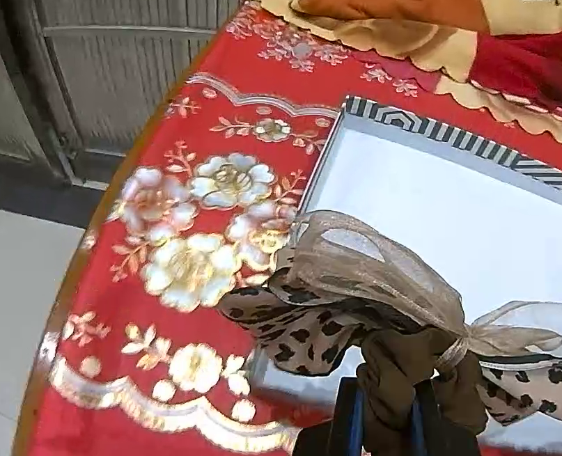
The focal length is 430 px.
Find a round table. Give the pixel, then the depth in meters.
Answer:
[111, 394], 0.235 meters

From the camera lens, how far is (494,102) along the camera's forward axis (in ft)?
1.283

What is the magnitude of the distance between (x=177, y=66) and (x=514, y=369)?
94.2cm

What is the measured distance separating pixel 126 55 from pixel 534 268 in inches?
37.13

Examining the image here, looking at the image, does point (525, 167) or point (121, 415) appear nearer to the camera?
point (121, 415)

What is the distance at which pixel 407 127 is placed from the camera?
1.075ft

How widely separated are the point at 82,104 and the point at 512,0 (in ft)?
3.465

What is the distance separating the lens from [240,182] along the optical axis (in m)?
0.323

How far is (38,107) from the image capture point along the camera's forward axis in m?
1.057

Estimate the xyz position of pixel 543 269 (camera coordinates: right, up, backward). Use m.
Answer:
(0.203, -0.028, -0.288)

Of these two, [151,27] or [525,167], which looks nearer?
[525,167]

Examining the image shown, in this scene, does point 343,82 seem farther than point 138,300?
Yes

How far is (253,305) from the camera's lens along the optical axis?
5.27 inches

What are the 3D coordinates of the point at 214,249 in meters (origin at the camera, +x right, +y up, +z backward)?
(-0.046, -0.014, -0.292)

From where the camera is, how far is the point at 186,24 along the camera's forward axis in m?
0.803

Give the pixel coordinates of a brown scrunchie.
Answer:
(390, 387)

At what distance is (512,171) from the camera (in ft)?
1.049

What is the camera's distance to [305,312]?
0.447ft

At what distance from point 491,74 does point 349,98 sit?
0.191 m

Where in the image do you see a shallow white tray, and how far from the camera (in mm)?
(501, 227), 307 mm
